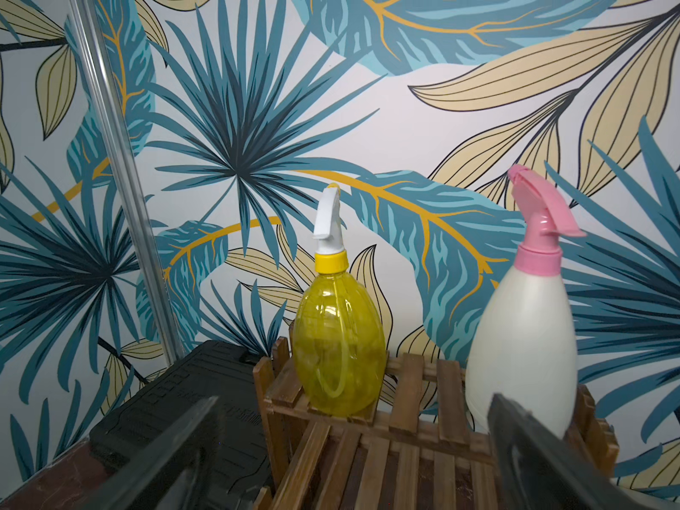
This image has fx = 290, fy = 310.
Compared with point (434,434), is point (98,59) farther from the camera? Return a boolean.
true
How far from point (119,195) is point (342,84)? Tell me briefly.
Roughly 0.576 metres in a straight line.
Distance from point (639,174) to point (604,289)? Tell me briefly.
Best guess: 0.149 metres.
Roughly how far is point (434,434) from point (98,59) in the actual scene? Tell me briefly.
About 0.852 metres, straight-line.
